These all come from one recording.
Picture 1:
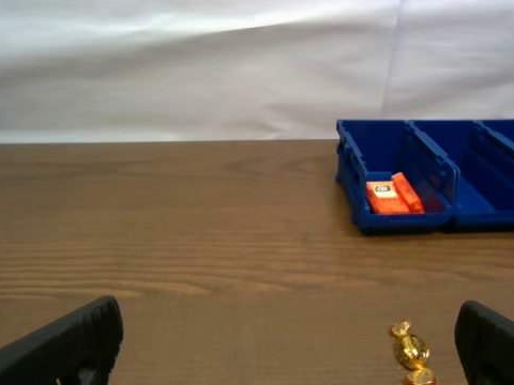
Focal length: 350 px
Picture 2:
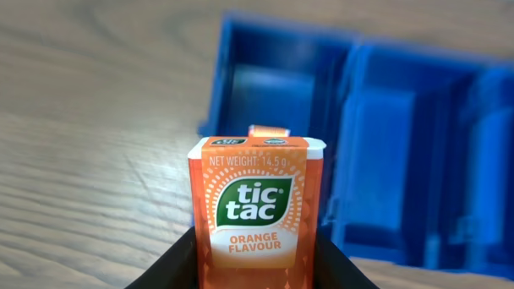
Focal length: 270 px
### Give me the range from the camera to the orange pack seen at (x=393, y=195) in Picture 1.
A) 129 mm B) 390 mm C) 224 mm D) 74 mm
B) 390 mm

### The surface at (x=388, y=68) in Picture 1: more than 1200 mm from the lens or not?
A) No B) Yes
A) No

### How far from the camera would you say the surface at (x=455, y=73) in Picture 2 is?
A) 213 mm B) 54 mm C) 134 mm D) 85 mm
A) 213 mm

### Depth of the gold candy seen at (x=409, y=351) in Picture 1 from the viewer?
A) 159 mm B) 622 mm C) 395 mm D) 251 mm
D) 251 mm

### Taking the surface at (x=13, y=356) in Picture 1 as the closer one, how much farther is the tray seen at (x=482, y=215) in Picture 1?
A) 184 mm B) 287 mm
B) 287 mm

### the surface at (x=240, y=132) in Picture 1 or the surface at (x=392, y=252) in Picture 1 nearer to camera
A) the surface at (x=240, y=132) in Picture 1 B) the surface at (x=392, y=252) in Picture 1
B) the surface at (x=392, y=252) in Picture 1

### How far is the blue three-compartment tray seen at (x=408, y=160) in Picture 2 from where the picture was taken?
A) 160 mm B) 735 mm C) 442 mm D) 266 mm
D) 266 mm

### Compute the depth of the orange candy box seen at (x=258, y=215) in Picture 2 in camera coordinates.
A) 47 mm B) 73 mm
B) 73 mm

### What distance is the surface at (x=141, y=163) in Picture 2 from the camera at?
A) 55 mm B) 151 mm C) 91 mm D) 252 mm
D) 252 mm

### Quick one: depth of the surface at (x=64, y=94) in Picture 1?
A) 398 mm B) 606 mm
B) 606 mm

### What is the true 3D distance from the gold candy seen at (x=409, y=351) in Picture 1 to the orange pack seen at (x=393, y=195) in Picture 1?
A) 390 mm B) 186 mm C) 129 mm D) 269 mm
B) 186 mm

